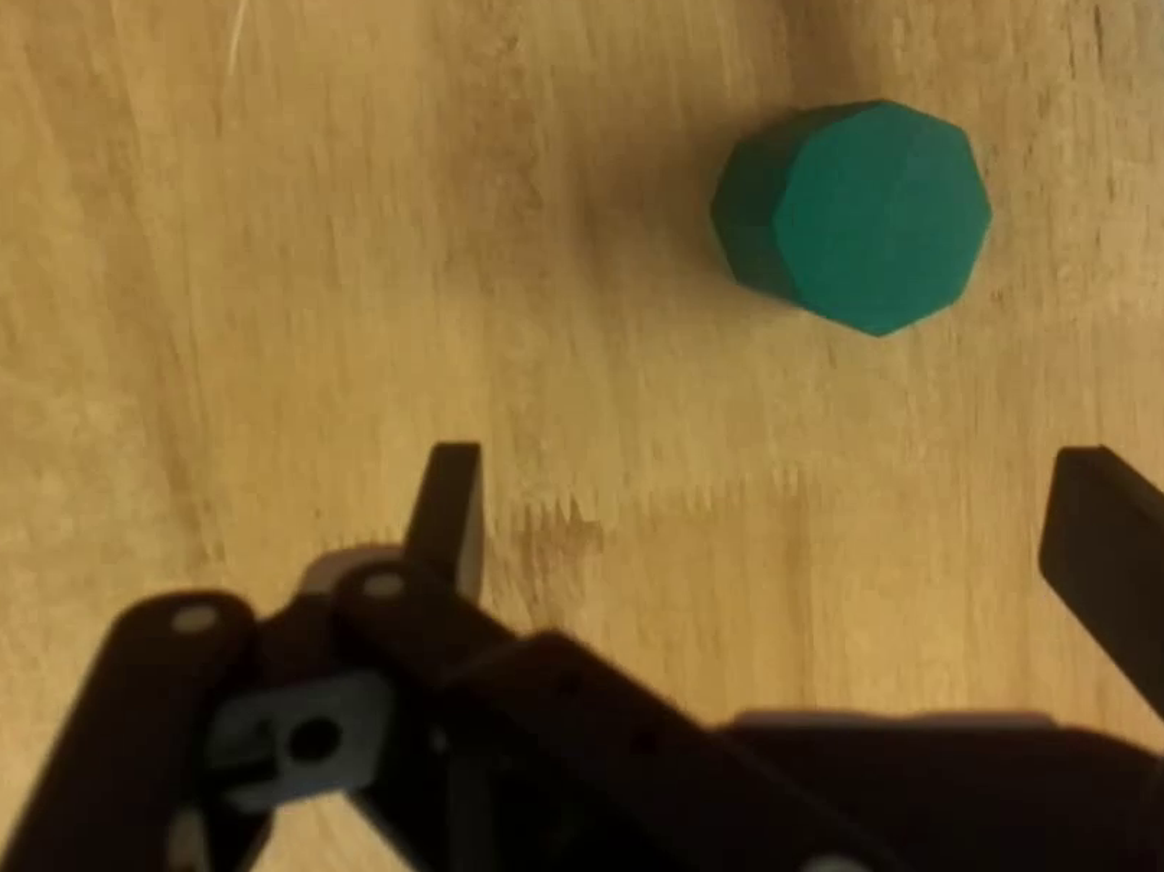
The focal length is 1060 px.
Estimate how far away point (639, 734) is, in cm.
8.6
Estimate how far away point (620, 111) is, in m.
0.208
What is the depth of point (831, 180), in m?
0.175
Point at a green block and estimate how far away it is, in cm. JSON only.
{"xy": [853, 203], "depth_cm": 17.6}
